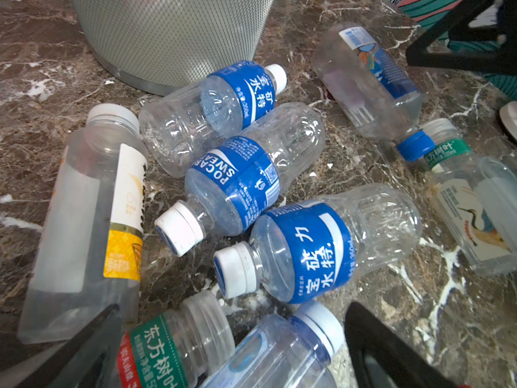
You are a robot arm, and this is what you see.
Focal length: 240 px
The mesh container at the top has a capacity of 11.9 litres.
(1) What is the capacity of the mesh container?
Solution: 11.9 litres
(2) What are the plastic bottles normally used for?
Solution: Holding drinks
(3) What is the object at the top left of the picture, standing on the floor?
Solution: It is a metal mesh bin.
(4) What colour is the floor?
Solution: The floor is mostly brown, with pale veins.
(5) how much further does the gripper need to advance to be level with the green-labelled bottle at (171, 353)
Report lengths in cm. Format: JSON
Solution: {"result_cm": 1.0}
(6) To center the gripper's aim on the green-labelled bottle at (171, 353), which vertical direction in the camera picture? Format: JSON
Solution: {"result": "down"}
